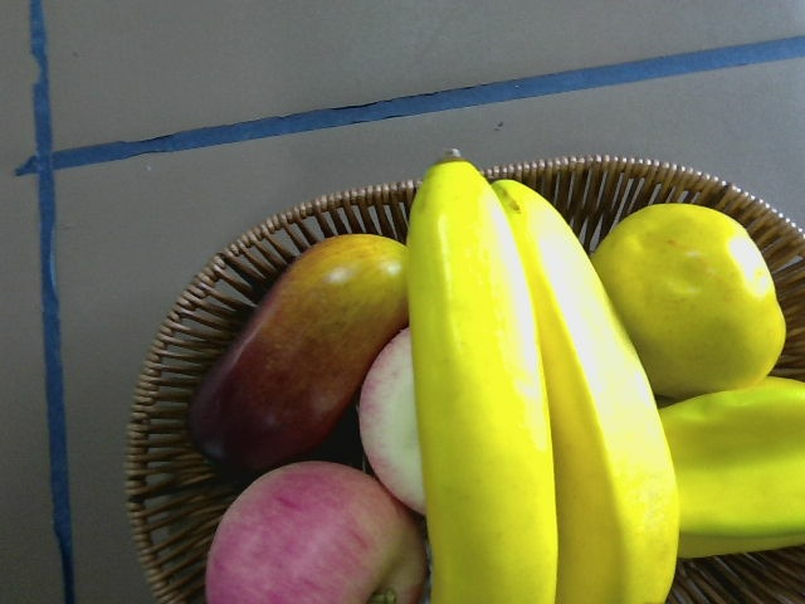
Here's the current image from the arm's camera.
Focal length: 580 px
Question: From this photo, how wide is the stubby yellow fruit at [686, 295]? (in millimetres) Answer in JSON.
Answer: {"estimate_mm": 51}

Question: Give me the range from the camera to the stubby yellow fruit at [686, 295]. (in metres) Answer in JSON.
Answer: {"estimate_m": 0.198}

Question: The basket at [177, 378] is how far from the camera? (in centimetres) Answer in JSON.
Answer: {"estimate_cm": 26.3}

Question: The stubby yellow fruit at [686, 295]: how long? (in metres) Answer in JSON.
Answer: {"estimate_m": 0.072}

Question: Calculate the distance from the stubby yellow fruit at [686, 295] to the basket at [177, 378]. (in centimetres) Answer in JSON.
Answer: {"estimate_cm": 21.2}

